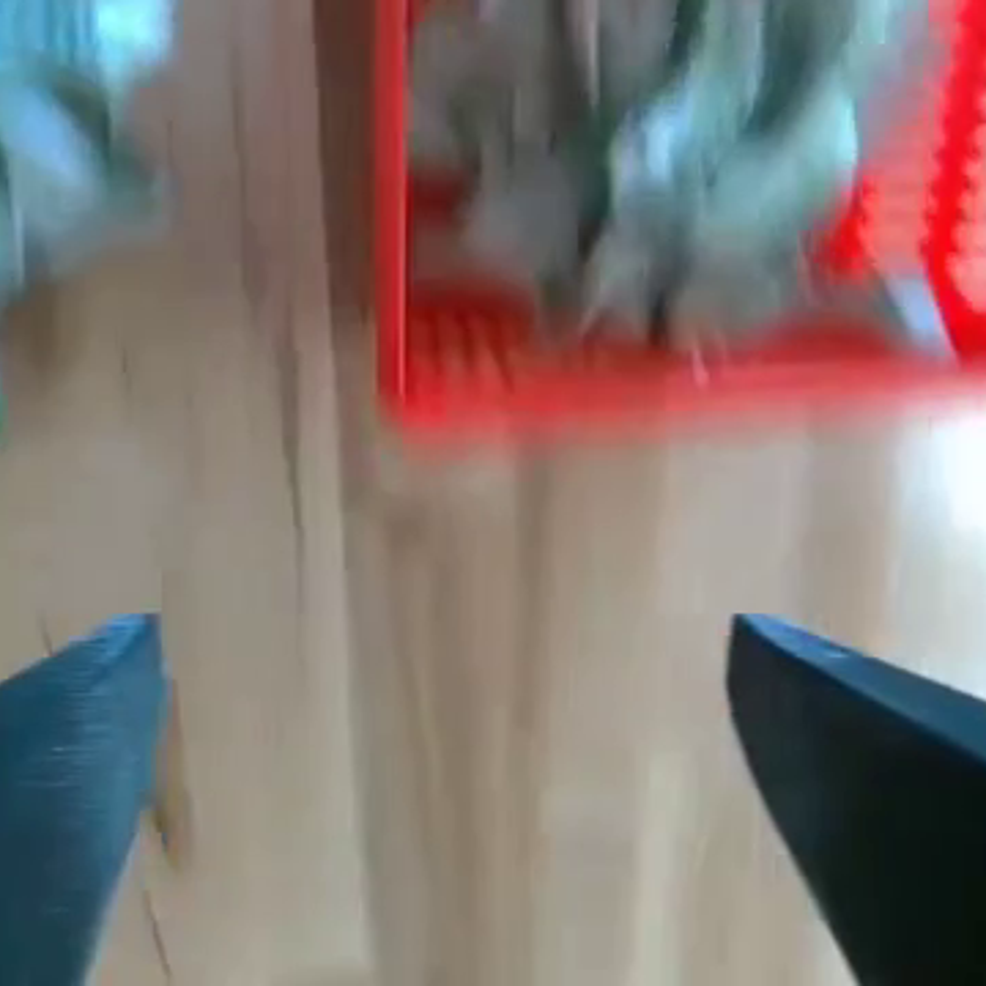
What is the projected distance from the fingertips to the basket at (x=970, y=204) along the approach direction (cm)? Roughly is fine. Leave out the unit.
12
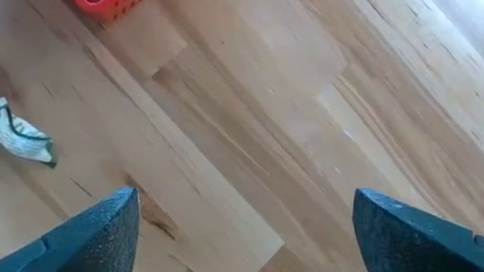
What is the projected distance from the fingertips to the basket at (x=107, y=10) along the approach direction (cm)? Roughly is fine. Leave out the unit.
14
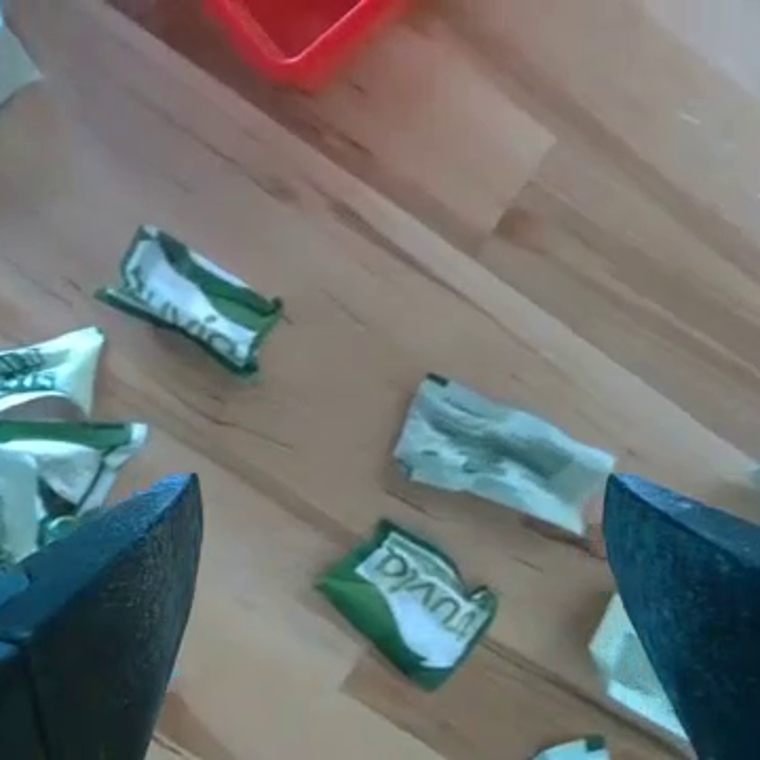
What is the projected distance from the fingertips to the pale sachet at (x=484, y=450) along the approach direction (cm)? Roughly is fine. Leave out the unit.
9
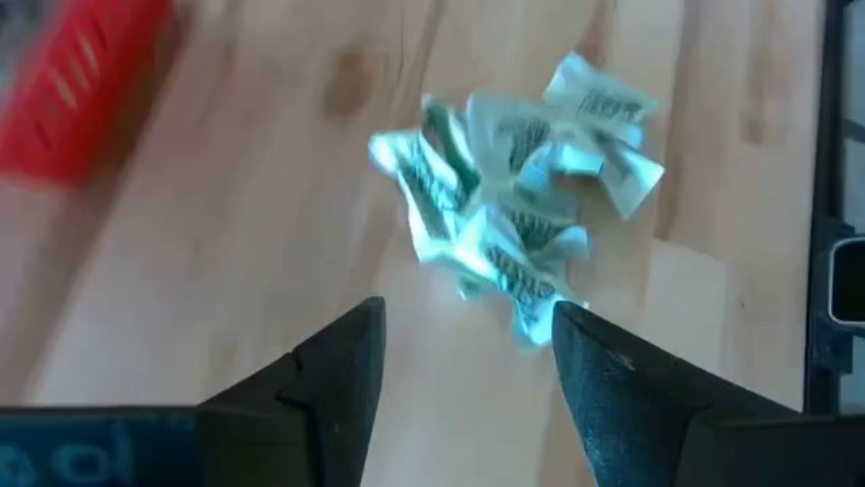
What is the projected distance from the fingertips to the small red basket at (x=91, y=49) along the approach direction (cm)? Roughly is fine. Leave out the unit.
6
